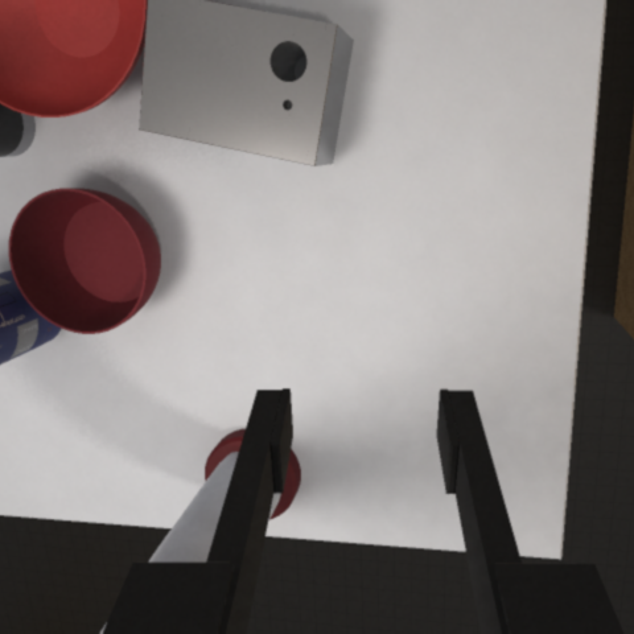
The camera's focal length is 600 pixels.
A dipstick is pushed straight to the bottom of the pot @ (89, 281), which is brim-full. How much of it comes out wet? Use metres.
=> Approx. 0.05 meters
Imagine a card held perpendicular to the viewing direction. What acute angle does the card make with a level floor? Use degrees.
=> Approx. 21°
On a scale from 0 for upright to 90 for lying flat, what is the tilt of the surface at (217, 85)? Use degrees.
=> Approx. 90°
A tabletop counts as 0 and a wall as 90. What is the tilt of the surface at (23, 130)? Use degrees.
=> Approx. 89°
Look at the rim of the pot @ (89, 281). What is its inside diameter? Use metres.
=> Approx. 0.12 meters
